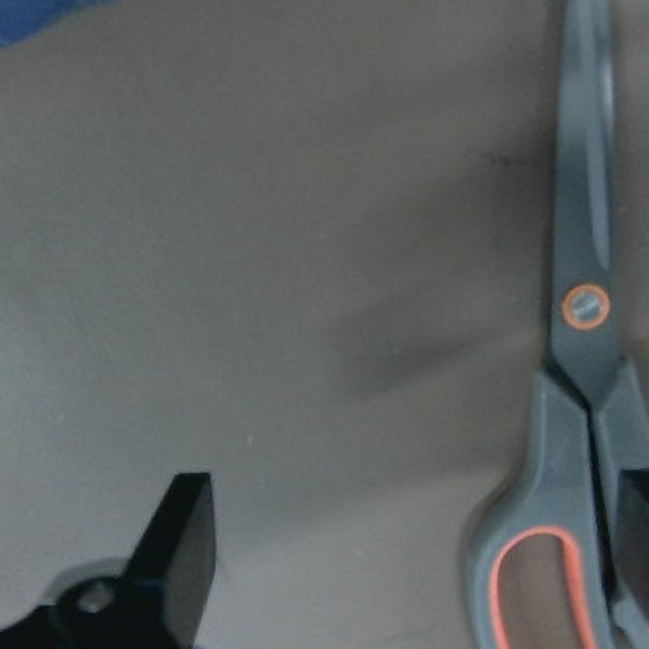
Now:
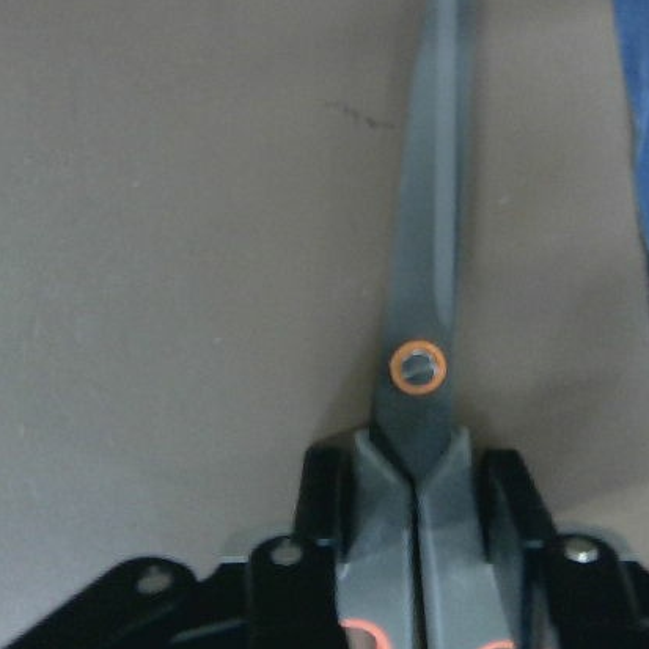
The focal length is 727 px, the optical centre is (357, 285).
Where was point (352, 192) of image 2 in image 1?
[495, 219]
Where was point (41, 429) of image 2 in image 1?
[263, 437]
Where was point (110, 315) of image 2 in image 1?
[310, 340]
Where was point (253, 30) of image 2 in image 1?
[403, 101]
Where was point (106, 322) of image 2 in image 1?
[306, 346]
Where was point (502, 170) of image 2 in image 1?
[618, 185]
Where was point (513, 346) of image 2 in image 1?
[643, 329]
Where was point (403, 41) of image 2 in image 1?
[524, 92]
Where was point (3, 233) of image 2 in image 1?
[222, 285]
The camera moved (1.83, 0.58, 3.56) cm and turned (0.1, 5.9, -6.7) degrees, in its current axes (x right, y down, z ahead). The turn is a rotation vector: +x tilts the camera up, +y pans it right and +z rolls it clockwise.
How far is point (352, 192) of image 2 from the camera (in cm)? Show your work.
Same point in image 1: (495, 219)
Lens distortion: small
Corrected for the turn = (495, 219) rotated by (-0.1, -5.9, 6.7) degrees = (425, 233)
Parallax in x = 425 - 352 = 73 px
Pixels from centre = 425 - 357 = 68 px
Depth = (focal length * move right - pixels from centre * move ahead) / parallax = (727 * 1.83 - 68 * 3.56) / 73 = (1330.41 - 242.08) / 73 = 1088.33 / 73 = 14.9 cm
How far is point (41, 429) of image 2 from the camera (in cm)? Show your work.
Same point in image 1: (263, 437)
Lens distortion: small
Corrected for the turn = (263, 437) rotated by (-0.1, -5.9, 6.7) degrees = (168, 425)
Parallax in x = 168 - 41 = 127 px
Pixels from centre = 168 - 357 = -189 px
Depth = (focal length * move right - pixels from centre * move ahead) / parallax = (727 * 1.83 - (-189) * 3.56) / 127 = (1330.41 - (-672.84)) / 127 = 2003.25 / 127 = 15.8 cm
